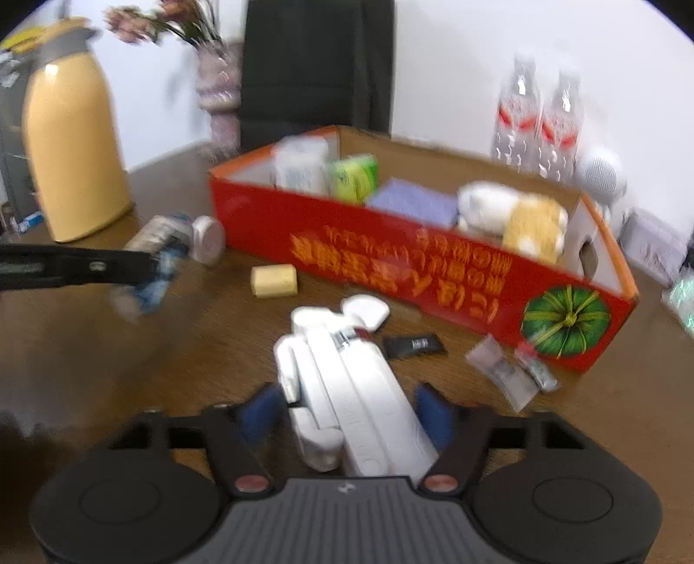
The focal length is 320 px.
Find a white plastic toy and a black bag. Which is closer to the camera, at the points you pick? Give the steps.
White plastic toy: pixel (352, 416), depth ≈ 12.9 cm
Black bag: pixel (316, 59), depth ≈ 35.7 cm
Compare the depths: 12.9 < 35.7
Closer to the camera: white plastic toy
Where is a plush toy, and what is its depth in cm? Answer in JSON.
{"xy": [536, 227], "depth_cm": 23.6}
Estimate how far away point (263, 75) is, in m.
0.414
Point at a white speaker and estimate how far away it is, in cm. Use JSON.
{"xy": [598, 175], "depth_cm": 29.8}
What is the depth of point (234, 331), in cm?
20.3
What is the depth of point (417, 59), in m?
0.387
